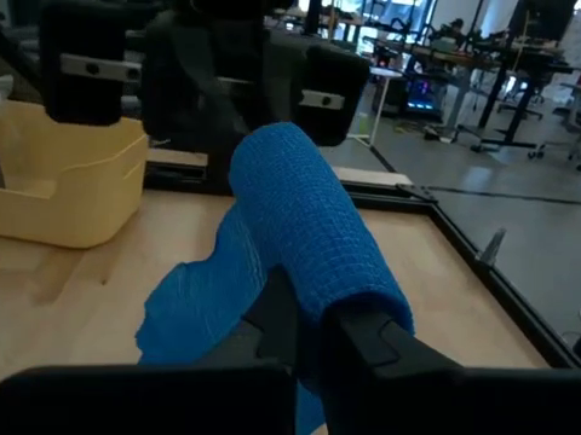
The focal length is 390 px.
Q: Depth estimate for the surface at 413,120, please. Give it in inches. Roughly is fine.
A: 186
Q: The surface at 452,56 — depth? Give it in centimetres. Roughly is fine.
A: 415
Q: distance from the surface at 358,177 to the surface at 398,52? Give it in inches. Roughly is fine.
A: 170
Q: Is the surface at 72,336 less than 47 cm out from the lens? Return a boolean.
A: true
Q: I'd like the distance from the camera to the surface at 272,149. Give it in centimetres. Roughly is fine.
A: 13
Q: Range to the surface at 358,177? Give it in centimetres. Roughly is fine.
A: 79
